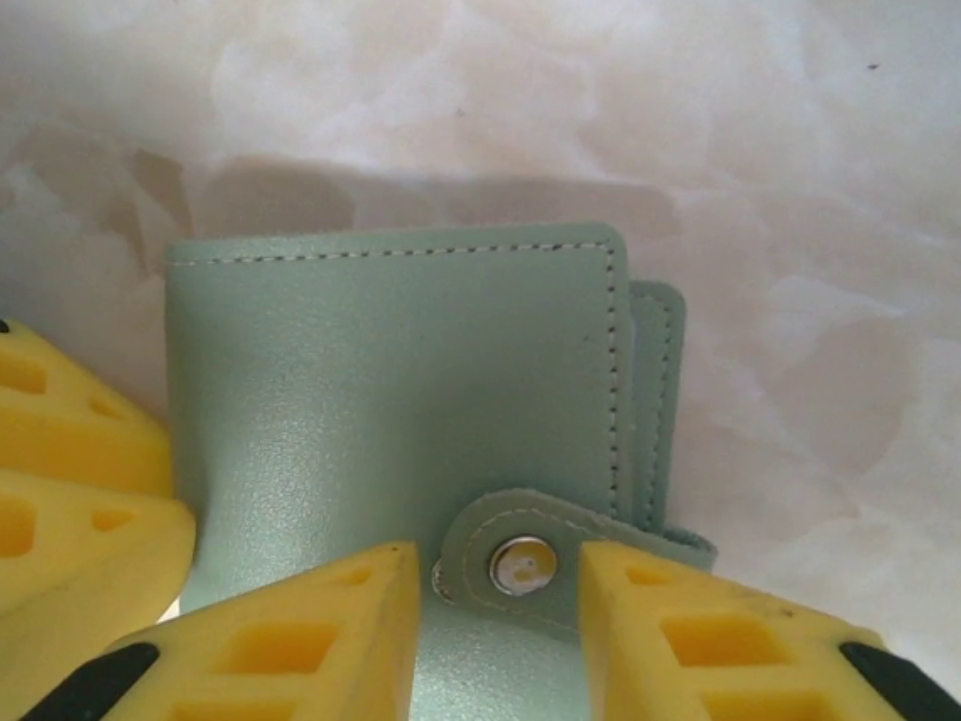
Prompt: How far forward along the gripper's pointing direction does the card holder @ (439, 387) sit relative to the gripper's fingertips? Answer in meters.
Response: 0.014 meters

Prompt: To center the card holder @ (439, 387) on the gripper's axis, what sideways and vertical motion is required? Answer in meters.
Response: 0.009 meters to the left, then 0.022 meters up

